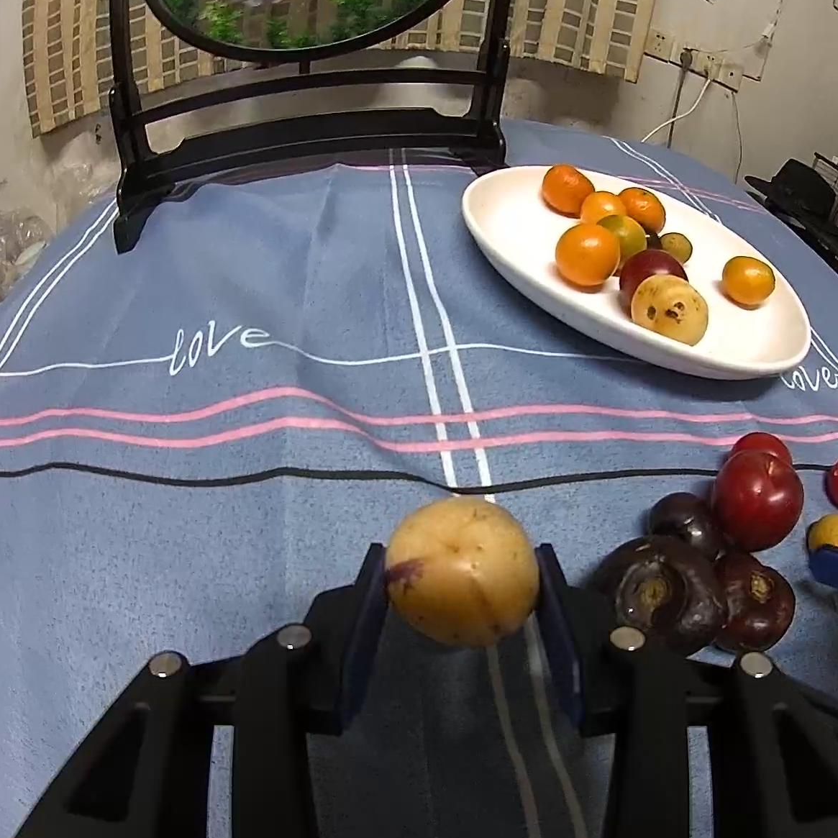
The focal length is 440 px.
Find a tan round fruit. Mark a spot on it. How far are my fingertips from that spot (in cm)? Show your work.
Where the fingertips would meet: at (457, 556), depth ≈ 13.1 cm
Tan round fruit: at (463, 572), depth ≈ 9.8 cm
Forward = object depth - fingertip depth = 9.8 - 13.1 = -3.3 cm
Right of the fingertips ≈ 0.1 cm
Down from the fingertips ≈ -0.5 cm
Total distance = √(forward² + right² + down²) = √((-3.3)² + 0.1² + (-0.5)²) = 3.3 cm
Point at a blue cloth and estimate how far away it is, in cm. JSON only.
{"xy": [172, 489], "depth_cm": 15.0}
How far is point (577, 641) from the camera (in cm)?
7.9
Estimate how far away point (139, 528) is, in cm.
13.7
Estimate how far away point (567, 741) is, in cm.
11.3
